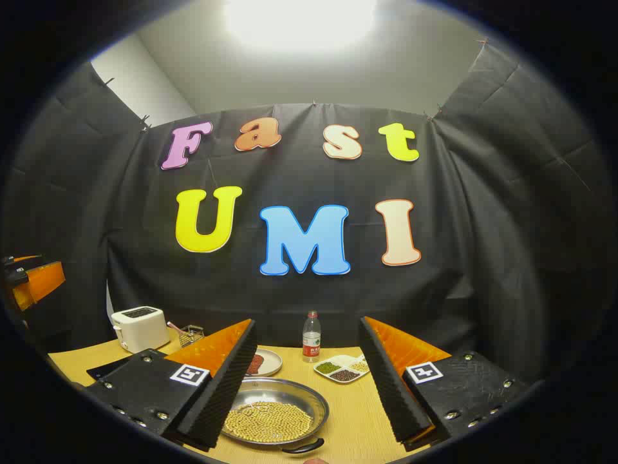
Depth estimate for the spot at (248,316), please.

about 72.7 centimetres

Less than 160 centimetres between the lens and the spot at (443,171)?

yep

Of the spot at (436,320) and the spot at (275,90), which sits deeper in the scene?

the spot at (275,90)

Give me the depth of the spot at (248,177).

about 84.3 centimetres

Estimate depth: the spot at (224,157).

about 87.2 centimetres

